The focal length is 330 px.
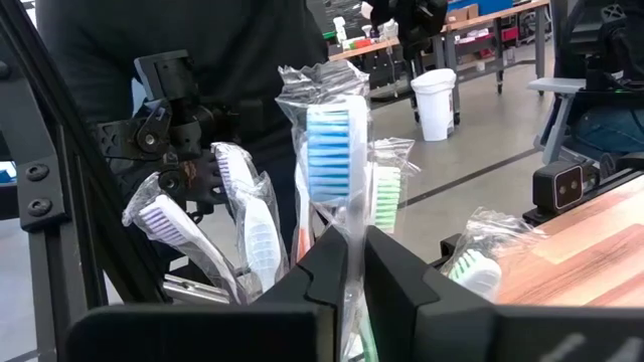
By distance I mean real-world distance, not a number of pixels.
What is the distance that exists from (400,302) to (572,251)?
0.352 metres

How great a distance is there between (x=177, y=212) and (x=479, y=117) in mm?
3789

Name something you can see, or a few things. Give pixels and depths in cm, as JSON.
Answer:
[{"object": "blue-bristled toothbrush", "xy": [327, 165], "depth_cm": 8.9}]

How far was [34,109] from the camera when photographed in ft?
0.537

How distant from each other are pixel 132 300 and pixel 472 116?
3842mm

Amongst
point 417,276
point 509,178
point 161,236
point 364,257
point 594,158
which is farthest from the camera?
point 509,178

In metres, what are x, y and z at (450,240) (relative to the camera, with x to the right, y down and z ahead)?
(0.149, 0.068, 0.379)

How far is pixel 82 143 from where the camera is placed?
0.190m

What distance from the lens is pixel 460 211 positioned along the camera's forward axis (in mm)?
1955

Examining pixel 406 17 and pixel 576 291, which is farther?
pixel 406 17

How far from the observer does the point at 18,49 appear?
163 mm

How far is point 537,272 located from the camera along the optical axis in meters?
0.312

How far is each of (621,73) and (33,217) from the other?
945 mm

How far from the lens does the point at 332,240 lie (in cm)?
8.9

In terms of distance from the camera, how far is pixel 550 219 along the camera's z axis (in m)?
0.378

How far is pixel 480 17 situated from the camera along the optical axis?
3109 millimetres

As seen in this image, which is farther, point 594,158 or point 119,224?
point 594,158

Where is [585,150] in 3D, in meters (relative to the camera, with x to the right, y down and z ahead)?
(0.844, -0.102, 1.039)
